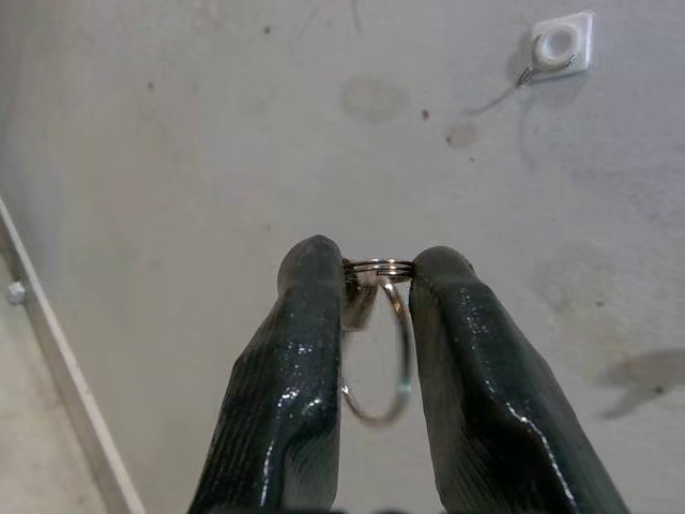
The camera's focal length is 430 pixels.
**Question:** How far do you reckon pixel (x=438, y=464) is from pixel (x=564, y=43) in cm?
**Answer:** 34.6

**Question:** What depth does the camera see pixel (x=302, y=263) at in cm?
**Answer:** 8.6

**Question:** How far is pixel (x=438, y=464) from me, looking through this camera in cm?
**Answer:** 7.3

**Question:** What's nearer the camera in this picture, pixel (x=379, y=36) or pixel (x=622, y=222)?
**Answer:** pixel (x=622, y=222)

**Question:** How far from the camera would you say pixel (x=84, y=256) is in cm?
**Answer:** 86.1

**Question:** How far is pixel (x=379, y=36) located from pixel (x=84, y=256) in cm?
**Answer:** 74.0

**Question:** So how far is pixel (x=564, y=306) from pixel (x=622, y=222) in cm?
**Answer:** 7.4

